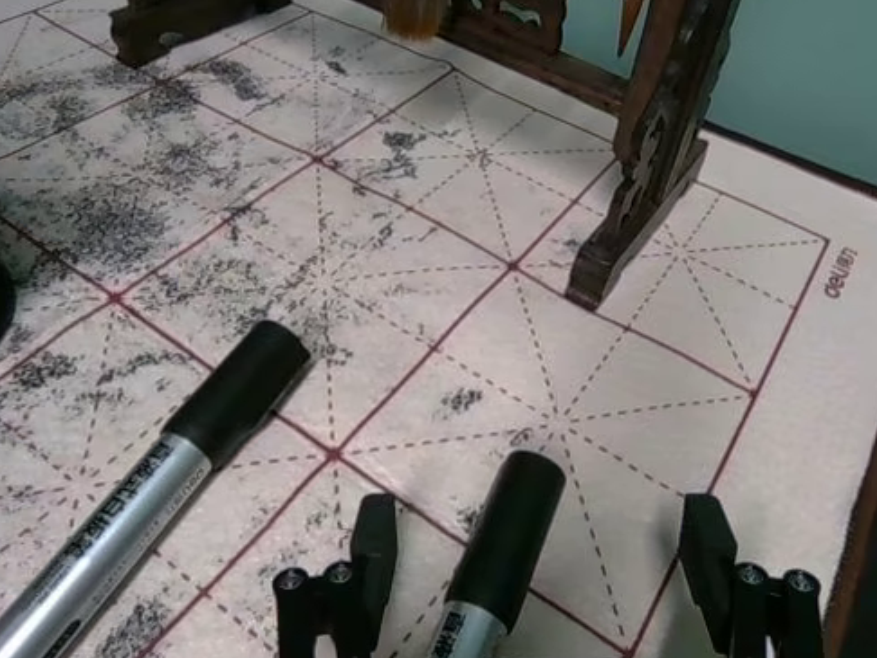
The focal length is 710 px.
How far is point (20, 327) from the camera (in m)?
0.228
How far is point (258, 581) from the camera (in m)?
0.183
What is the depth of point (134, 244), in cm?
25.7
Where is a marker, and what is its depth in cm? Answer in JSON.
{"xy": [231, 404], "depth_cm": 20.0}
